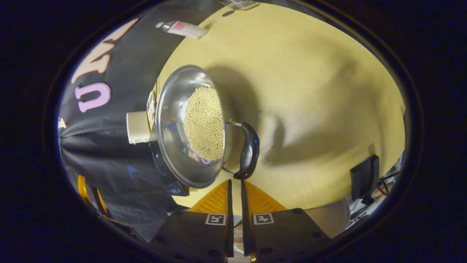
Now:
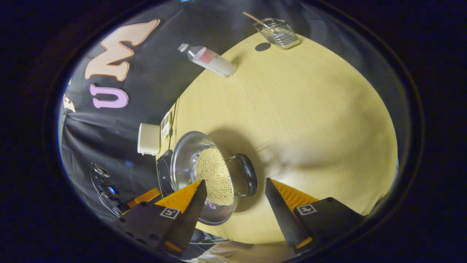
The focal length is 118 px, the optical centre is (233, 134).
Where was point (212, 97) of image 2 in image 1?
[189, 57]
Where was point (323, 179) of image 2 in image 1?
[320, 76]
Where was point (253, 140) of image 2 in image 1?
[234, 67]
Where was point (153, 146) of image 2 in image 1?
[143, 131]
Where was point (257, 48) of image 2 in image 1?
[223, 15]
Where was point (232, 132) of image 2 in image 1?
[213, 70]
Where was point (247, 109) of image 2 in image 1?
[223, 49]
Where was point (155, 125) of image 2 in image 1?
[142, 111]
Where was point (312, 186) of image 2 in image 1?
[313, 85]
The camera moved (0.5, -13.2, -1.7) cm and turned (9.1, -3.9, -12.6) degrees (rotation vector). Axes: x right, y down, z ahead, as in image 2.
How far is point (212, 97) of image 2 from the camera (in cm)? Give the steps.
Same point in image 1: (189, 57)
Lens distortion: too large to triangulate
Estimated depth ~ 36.7 cm
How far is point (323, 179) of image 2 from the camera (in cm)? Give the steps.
Same point in image 1: (320, 76)
Lens distortion: too large to triangulate
Estimated depth ~ 13.6 cm
